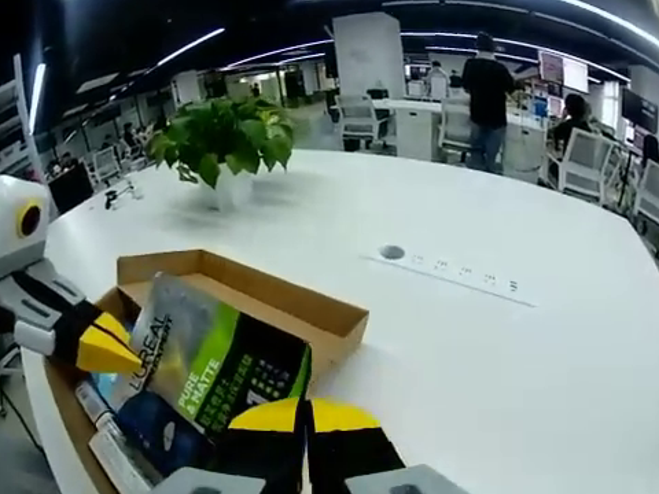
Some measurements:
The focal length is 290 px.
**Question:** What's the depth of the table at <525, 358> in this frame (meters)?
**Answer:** The depth is 0.275 m.

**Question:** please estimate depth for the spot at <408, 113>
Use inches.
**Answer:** The camera is 108.5 in from the spot at <408, 113>.

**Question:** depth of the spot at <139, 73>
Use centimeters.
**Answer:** It's roughly 442.3 cm from the lens.

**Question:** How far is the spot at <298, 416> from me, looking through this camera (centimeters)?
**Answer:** About 8.9 cm.

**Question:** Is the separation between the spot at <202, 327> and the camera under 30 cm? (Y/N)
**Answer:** Y

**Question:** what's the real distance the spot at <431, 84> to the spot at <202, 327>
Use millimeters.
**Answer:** The distance is about 5662 mm.

